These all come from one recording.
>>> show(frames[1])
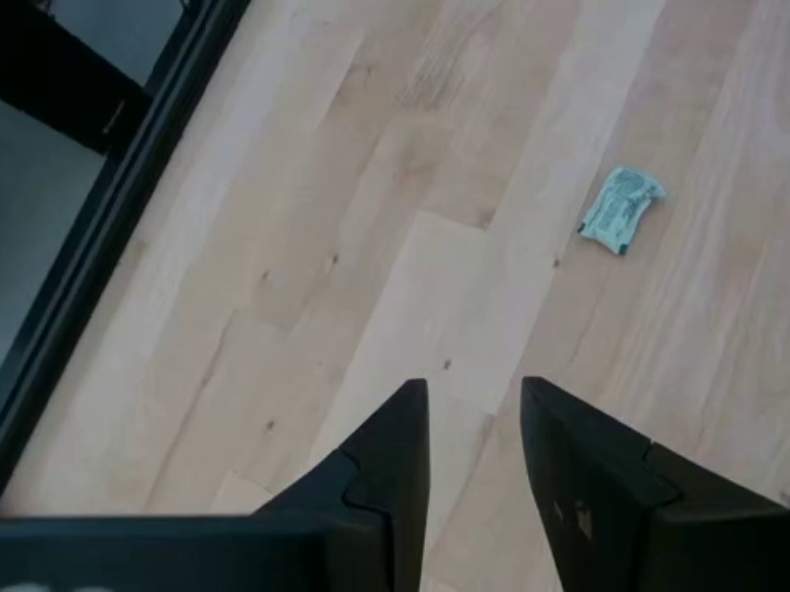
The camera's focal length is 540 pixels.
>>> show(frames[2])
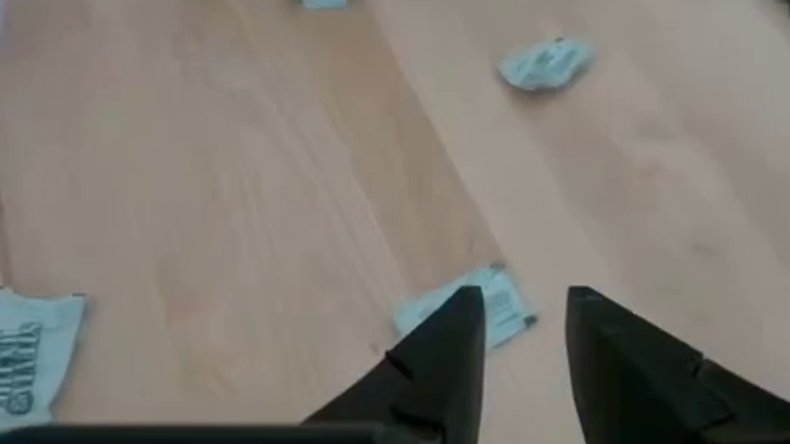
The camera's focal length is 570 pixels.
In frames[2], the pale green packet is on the left.
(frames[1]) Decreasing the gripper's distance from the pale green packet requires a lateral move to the right.
